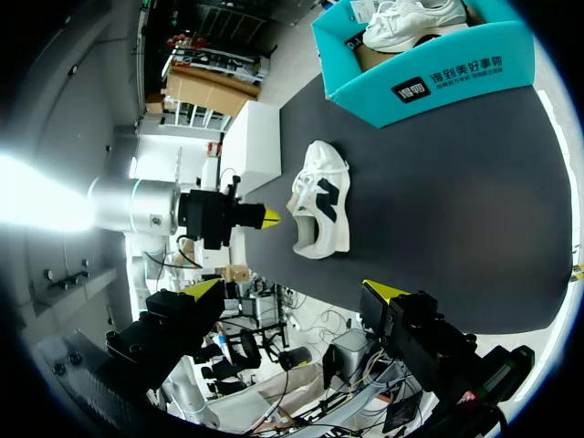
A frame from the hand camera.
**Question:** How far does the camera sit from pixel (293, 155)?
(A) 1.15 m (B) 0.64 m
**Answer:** (B) 0.64 m

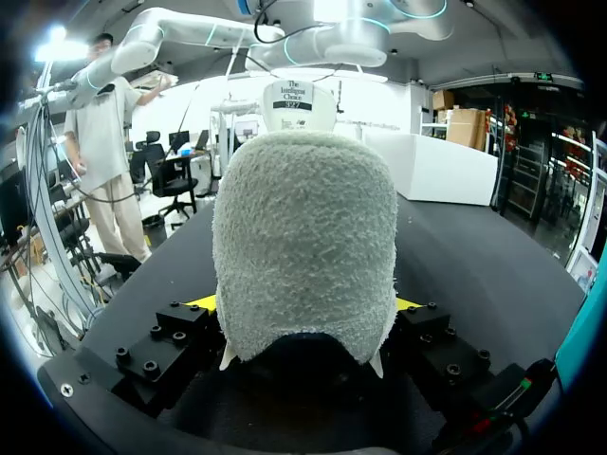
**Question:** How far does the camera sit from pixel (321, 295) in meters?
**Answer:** 0.06 m

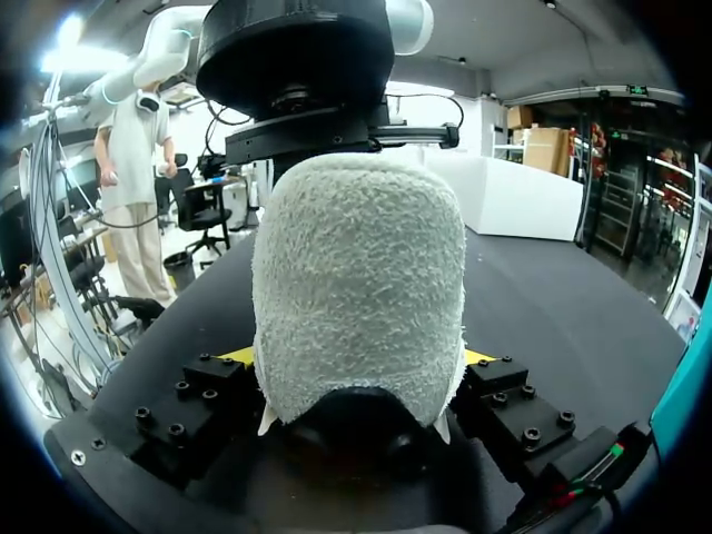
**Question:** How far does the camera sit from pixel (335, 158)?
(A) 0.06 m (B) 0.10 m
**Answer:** (A) 0.06 m

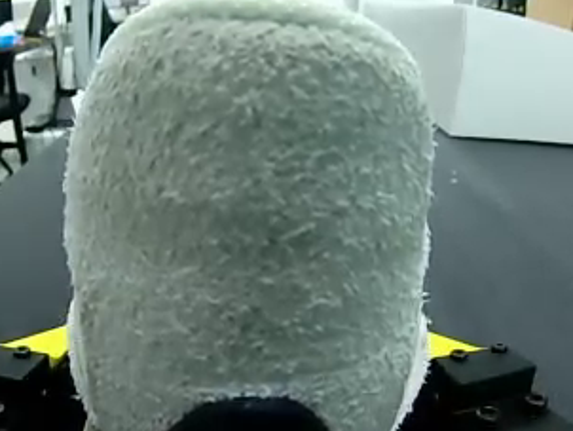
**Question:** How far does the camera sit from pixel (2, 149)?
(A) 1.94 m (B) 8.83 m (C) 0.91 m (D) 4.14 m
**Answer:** (A) 1.94 m

